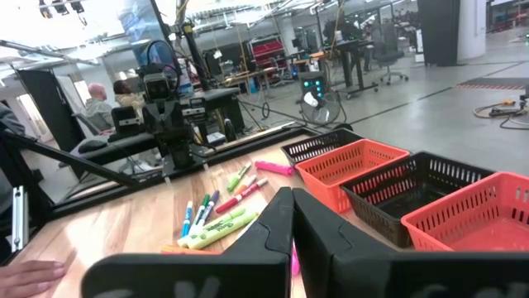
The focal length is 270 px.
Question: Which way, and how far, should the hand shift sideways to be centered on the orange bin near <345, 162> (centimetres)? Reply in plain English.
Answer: 13.5 cm to the right.

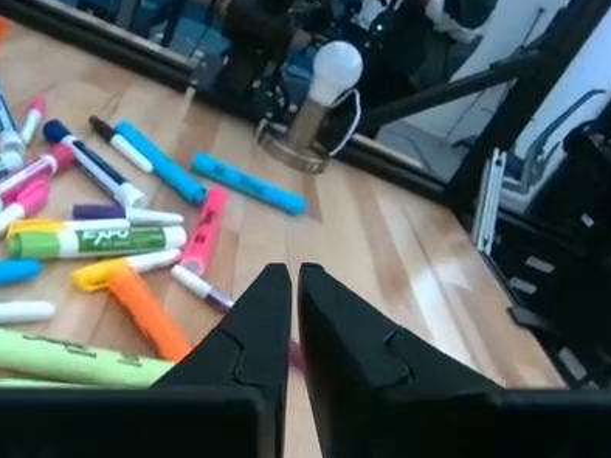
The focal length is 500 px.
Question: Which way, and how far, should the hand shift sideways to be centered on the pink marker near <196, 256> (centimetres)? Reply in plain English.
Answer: 4.8 cm to the left.

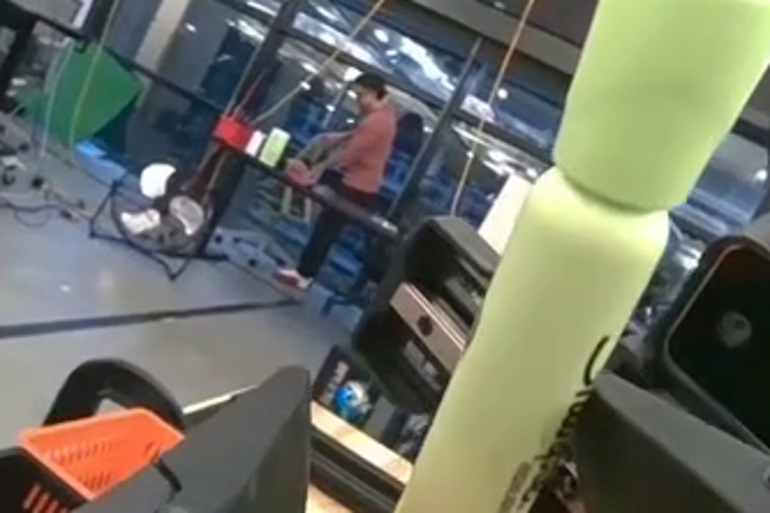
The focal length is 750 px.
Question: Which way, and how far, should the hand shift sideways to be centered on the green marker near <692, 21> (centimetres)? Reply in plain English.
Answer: 2.1 cm to the right.

